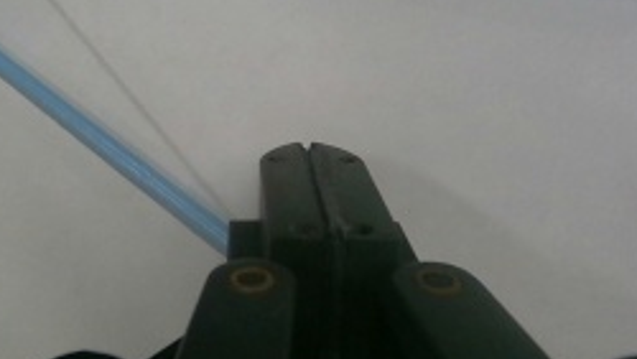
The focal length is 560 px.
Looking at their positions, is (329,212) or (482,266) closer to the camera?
(329,212)

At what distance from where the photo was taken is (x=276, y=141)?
0.119 m

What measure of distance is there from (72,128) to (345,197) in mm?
72

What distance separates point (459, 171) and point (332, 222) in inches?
1.86

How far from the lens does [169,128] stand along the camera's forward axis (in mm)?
121

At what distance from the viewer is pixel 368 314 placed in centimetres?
7.6

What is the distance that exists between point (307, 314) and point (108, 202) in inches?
2.44

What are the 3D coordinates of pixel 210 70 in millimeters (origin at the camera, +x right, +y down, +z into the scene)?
(-25, -25, 125)

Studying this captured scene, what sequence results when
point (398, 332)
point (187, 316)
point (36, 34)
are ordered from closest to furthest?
point (398, 332)
point (187, 316)
point (36, 34)

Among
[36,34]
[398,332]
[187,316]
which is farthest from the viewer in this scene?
[36,34]

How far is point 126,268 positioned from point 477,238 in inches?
2.80

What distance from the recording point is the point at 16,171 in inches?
4.71

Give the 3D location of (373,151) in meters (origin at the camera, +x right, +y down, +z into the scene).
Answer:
(0.011, -0.006, 0.118)

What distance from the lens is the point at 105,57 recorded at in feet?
0.417

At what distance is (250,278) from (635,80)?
0.310 feet

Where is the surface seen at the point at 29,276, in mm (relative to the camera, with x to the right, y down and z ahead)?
(-62, 21, 113)

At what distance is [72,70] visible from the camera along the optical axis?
126 millimetres

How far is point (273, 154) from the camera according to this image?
0.355 ft

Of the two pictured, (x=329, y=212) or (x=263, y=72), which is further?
(x=263, y=72)

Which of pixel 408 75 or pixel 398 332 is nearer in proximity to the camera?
pixel 398 332

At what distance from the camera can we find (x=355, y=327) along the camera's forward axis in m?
0.076

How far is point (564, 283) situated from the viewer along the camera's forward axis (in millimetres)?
109

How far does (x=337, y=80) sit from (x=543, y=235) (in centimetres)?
5.2
